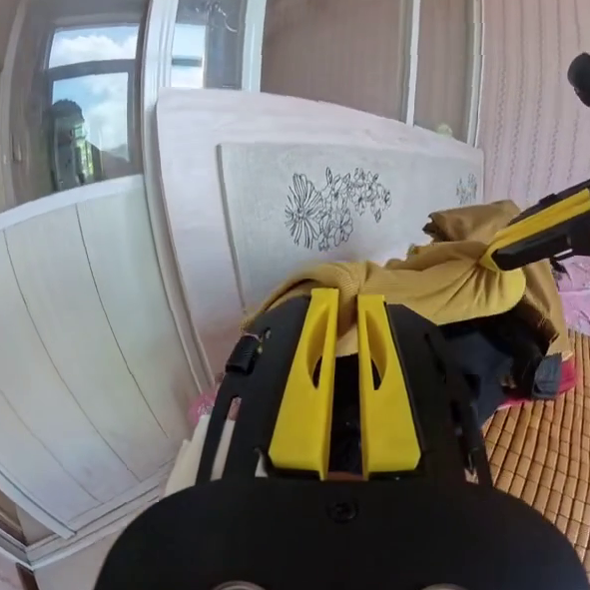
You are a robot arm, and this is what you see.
The spot at (579,124) is farther from the camera than the spot at (425,529) by 1082 millimetres.
From where the picture was taken, the spot at (427,503) is about 44 millimetres away.
The camera is separated from the spot at (555,187) by 1478 millimetres.
From where the picture was taken, the spot at (584,147) is about 1167 millimetres away.
Between the spot at (584,147) and the spot at (425,529), the distance is 2653 millimetres.
From where the picture was taken, the spot at (387,464) is about 58 millimetres away.
